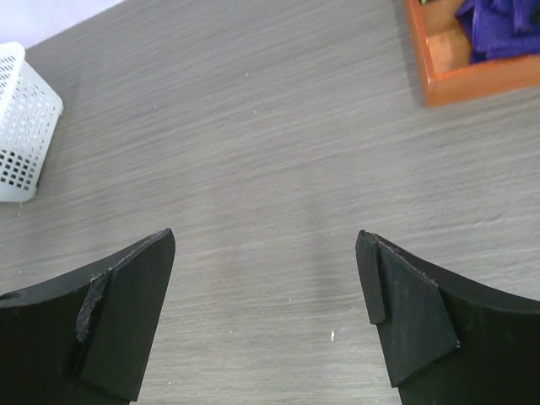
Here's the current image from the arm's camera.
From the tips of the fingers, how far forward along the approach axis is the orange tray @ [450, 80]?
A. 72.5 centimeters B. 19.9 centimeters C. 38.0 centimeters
B. 19.9 centimeters
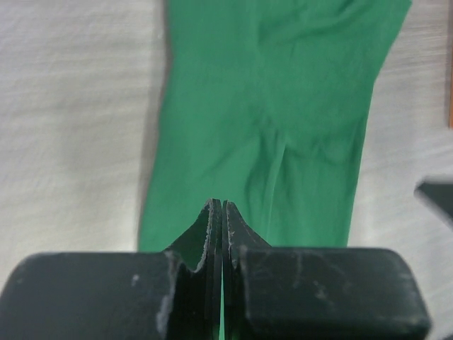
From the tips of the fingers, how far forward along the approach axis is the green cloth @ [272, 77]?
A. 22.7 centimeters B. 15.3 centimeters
B. 15.3 centimeters
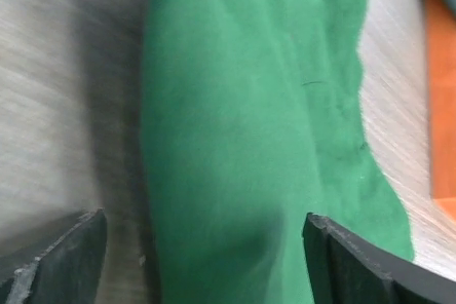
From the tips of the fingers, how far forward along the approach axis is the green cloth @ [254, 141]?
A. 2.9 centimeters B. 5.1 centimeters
A. 2.9 centimeters
